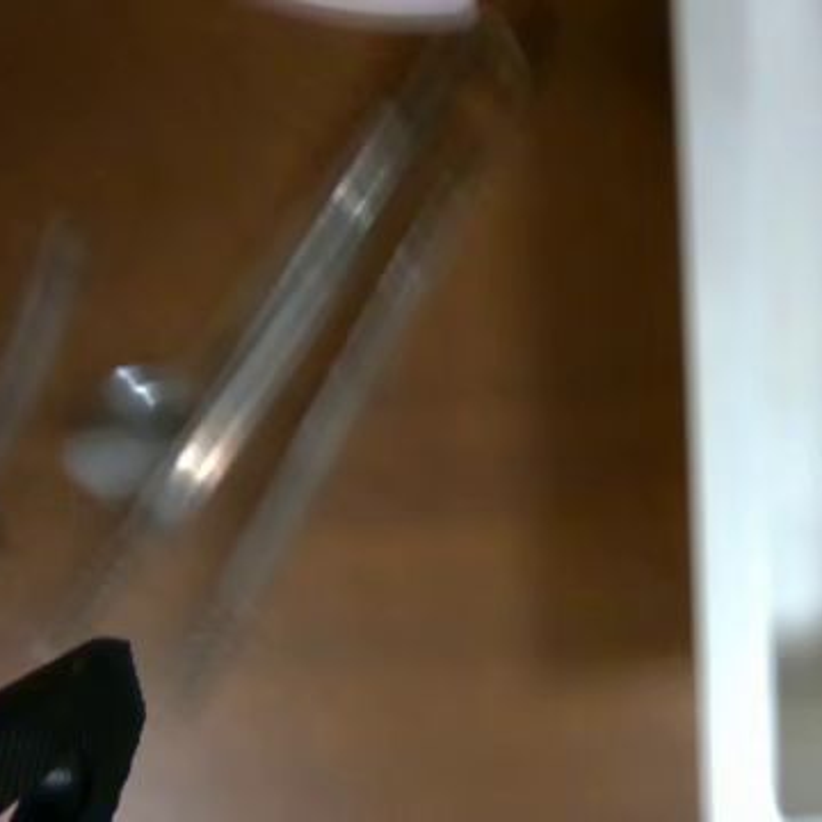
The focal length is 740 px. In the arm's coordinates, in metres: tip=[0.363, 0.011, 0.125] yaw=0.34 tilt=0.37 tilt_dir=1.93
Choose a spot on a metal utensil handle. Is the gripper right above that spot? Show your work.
Metal utensil handle: at (53, 284)
Spot straight below the gripper: (496, 484)
Offset right in the picture ~ -0.134 m
Offset up in the picture ~ 0.060 m
Picture right, in the arm's axes = (cos(yaw), sin(yaw)) = (cos(0.34), sin(0.34)) = (0.943, 0.333)
Picture up, in the arm's axes = (-sin(yaw), cos(yaw)) = (-0.333, 0.943)
Move = offset right * picture right + offset up * picture up = -0.134 * (0.943, 0.333) + 0.060 * (-0.333, 0.943) = (-0.146, 0.012) m
Target = tip + move = (0.363, 0.011) + (-0.146, 0.012) = (0.217, 0.023) m
Length of the move = sqrt((-0.146)**2 + 0.012**2) = 0.146 m
Lined up (within 0.02 m)? 0.146 >= 0.02, so no
